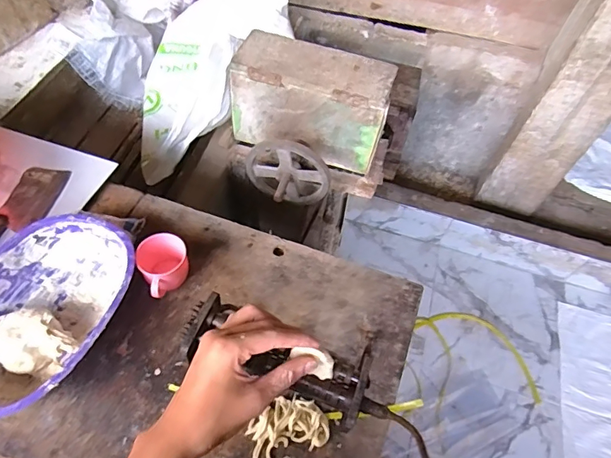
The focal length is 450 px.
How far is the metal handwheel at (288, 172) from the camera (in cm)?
104.5
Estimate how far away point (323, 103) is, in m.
0.997
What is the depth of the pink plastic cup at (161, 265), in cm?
71.3
